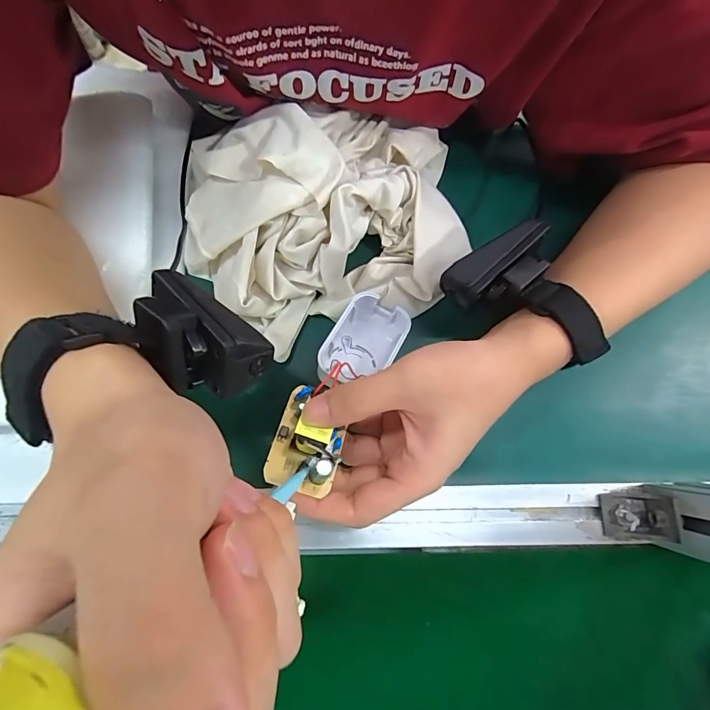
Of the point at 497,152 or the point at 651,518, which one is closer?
the point at 651,518

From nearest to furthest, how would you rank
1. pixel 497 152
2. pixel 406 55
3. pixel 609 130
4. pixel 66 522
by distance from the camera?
pixel 66 522 → pixel 406 55 → pixel 609 130 → pixel 497 152

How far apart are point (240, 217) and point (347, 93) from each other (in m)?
0.106

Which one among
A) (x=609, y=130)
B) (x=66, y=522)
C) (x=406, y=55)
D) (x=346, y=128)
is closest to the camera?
(x=66, y=522)

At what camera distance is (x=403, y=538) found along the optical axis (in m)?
0.287

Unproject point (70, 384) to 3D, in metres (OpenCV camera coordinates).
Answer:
(-0.094, 0.010, 0.138)

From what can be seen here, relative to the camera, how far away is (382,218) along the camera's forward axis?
30.6 cm

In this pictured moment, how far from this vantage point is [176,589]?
7.6cm

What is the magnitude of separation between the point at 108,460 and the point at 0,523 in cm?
28.1

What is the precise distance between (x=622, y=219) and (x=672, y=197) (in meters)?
0.028

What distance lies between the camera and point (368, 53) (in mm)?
243

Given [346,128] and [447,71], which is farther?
[346,128]

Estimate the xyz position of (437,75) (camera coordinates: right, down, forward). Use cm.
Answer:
(5.2, -17.6, 26.3)

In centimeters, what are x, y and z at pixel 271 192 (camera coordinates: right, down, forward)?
(-5.5, -10.6, 27.3)

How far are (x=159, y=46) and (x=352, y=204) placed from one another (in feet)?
0.445

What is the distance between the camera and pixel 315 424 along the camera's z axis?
222mm

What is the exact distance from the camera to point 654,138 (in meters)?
0.259

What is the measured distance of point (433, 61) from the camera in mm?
247

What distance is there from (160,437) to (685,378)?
1.232 ft

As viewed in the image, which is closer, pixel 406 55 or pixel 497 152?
pixel 406 55

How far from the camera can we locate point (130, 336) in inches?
6.31

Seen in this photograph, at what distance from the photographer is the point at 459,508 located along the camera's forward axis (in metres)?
0.293

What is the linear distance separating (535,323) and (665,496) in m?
0.154
